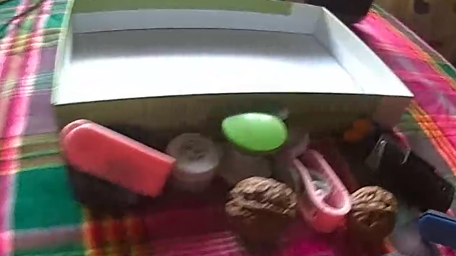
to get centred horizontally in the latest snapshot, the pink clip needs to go left.
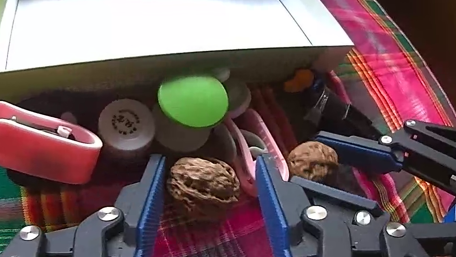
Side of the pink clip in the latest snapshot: left.
